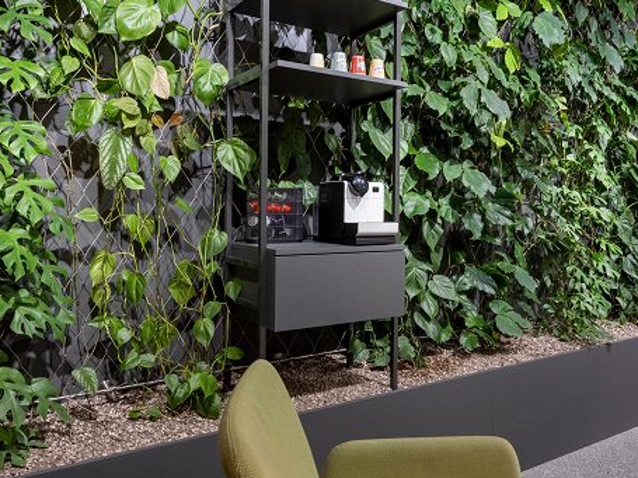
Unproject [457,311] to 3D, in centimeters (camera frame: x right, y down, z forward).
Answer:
(70, 36, 283)

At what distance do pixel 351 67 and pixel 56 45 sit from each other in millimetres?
1111

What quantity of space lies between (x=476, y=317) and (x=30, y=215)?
2043mm

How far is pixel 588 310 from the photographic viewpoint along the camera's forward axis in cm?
307

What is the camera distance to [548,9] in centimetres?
295

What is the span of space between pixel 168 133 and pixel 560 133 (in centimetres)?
223

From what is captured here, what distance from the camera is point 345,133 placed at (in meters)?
2.72

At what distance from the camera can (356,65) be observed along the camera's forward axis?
226cm

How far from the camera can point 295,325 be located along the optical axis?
77.6 inches

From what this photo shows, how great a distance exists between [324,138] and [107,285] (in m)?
1.14

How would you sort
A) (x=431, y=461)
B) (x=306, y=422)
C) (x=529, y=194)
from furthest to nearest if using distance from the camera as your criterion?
(x=529, y=194), (x=306, y=422), (x=431, y=461)

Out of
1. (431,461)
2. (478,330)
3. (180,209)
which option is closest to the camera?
(431,461)

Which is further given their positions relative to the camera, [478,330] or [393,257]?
[478,330]

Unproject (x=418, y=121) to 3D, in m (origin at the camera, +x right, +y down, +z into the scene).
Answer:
(0.50, -0.59, 2.81)

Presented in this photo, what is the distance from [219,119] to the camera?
2403 mm

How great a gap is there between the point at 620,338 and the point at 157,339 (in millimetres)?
2435

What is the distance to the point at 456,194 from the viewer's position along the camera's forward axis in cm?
287

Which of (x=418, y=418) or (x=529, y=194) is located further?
(x=529, y=194)

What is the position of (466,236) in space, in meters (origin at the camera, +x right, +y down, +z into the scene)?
(0.81, -0.02, 3.10)

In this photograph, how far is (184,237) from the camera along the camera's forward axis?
2.39 metres

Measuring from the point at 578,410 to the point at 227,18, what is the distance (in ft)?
8.07

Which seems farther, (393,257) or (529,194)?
(529,194)

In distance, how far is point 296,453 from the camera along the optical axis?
1077mm
